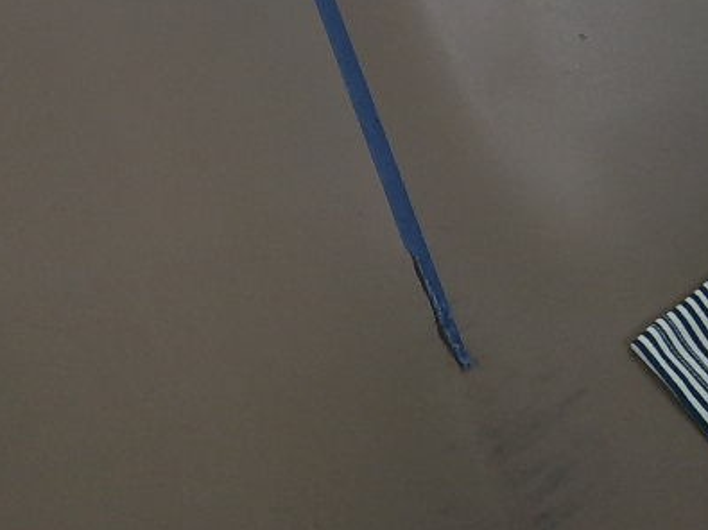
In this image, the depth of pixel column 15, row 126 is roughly 38.5 cm.
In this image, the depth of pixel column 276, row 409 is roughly 35.9 cm.
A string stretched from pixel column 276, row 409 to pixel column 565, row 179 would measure 17.3 cm.
